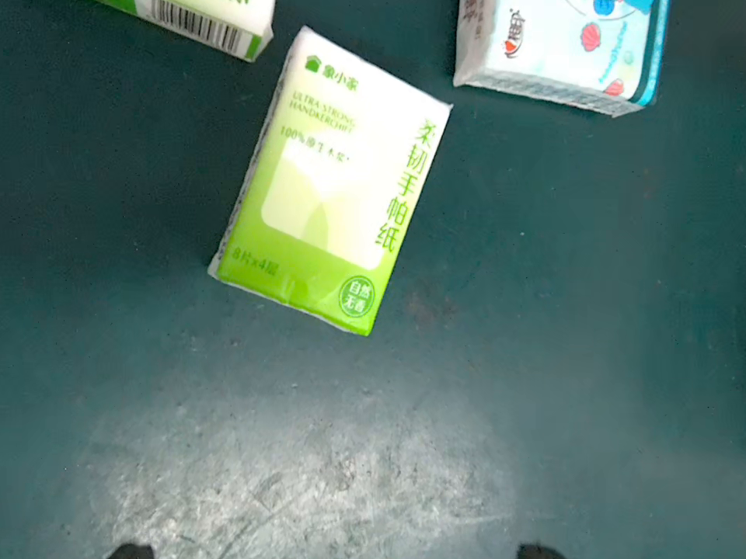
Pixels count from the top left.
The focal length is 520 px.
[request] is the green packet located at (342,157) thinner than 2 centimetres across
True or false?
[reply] false
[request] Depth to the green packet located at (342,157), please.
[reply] 15.2 centimetres
